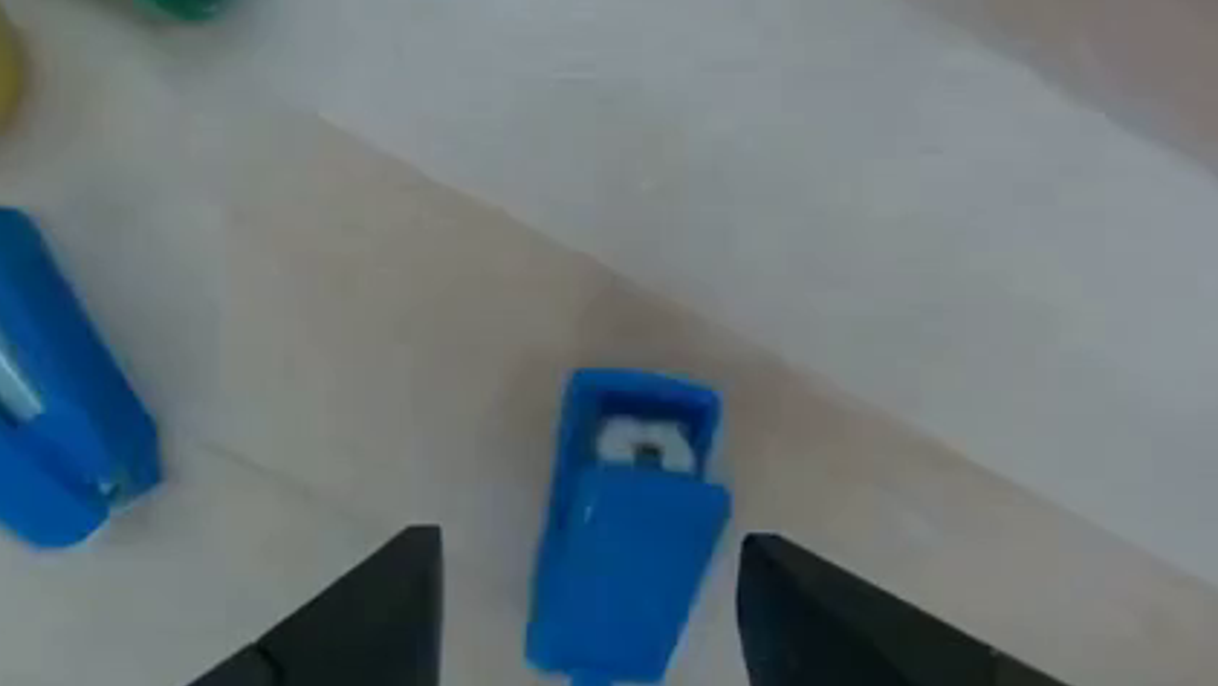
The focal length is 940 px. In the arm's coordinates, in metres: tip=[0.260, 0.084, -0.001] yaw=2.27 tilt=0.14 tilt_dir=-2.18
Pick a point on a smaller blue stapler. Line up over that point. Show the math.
Smaller blue stapler: pixel (626, 525)
Going straight down, the gripper lands at: (597, 566)
Gap right in the picture ~ 0.003 m
Gap up in the picture ~ 0.008 m
Picture right, in the arm's axes = (cos(yaw), sin(yaw)) = (cos(2.27), sin(2.27)) = (-0.644, 0.765)
Picture up, in the arm's axes = (-sin(yaw), cos(yaw)) = (-0.765, -0.644)
Move = gap right * picture right + gap up * picture up = 0.003 * (-0.644, 0.765) + 0.008 * (-0.765, -0.644) = (-0.008, -0.003) m
New position = tip + move = (0.260, 0.084) + (-0.008, -0.003) = (0.252, 0.081) m
Length of the move = sqrt((-0.008)**2 + (-0.003)**2) = 0.009 m
Lined up to begin with (within 0.02 m)? 0.009 < 0.02, so yes
